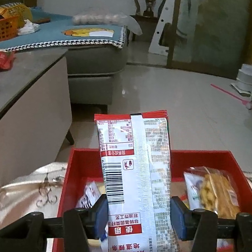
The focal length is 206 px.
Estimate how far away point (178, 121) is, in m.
1.036
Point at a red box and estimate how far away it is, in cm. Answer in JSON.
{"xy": [237, 179], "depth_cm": 31.8}
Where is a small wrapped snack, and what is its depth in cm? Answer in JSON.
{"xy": [90, 195], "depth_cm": 27.8}
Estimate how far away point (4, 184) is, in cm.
32.6
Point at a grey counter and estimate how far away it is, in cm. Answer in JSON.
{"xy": [9, 93], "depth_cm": 33.3}
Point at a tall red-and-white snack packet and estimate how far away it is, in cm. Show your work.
Position in the image: (136, 170)
Endpoints: (105, 188), (170, 183)
Apparent span = sqrt((170 - 105)**2 + (188 - 183)**2) = 65 px
Real span ~ 4.7 cm
Distance from the camera = focal length * real span / apparent span = 206 * 4.7 / 65 = 14.9 cm
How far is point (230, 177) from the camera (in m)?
0.329
